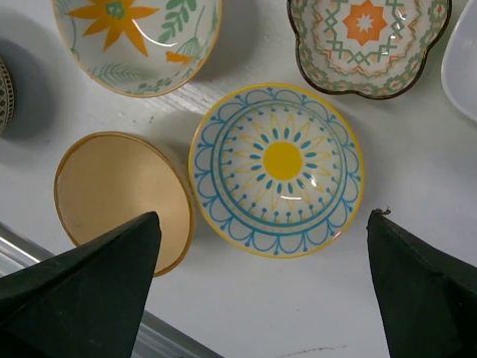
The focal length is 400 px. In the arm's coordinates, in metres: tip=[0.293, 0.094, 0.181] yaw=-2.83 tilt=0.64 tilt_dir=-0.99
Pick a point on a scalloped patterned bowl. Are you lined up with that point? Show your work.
Scalloped patterned bowl: at (369, 9)
Where the gripper would land, going straight down: (313, 143)
Gap right in the image ≈ 0.037 m
Gap up in the image ≈ 0.094 m
Image right, in the arm's axes = (cos(yaw), sin(yaw)) = (cos(-2.83), sin(-2.83)) = (-0.952, -0.307)
Image up, in the arm's axes = (-sin(yaw), cos(yaw)) = (0.307, -0.952)
Move = gap right * image right + gap up * image up = 0.037 * (-0.952, -0.307) + 0.094 * (0.307, -0.952) = (-0.006, -0.101) m
Target = tip + move = (0.293, 0.094) + (-0.006, -0.101) = (0.287, -0.007) m
Length of the move = sqrt((-0.006)^2 + (-0.101)^2) = 0.101 m
Lined up (within 0.02 m)? 0.101 >= 0.02, so no
